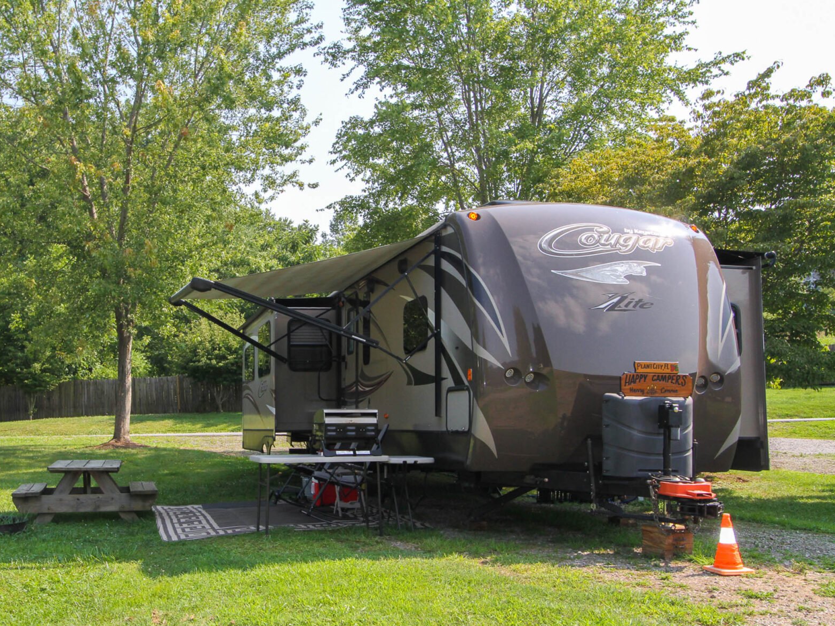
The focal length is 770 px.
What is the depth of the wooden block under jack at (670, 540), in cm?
577.3
